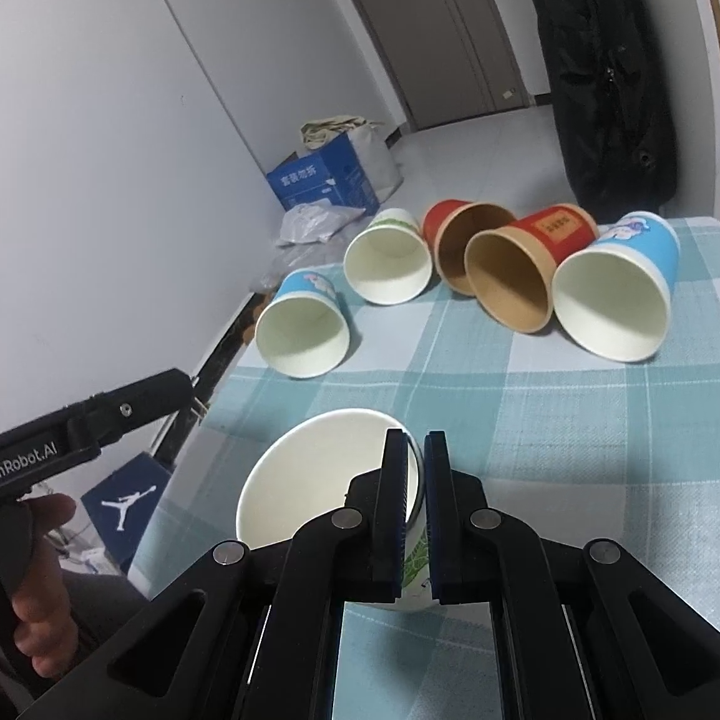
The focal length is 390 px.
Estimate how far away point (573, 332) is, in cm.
22.1
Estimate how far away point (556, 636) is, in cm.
4.6
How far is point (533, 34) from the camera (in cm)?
172.6
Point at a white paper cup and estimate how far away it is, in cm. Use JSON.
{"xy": [387, 265], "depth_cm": 32.4}
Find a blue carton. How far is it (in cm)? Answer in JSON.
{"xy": [331, 172], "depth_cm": 131.9}
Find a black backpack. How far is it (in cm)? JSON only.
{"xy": [598, 42], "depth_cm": 30.8}
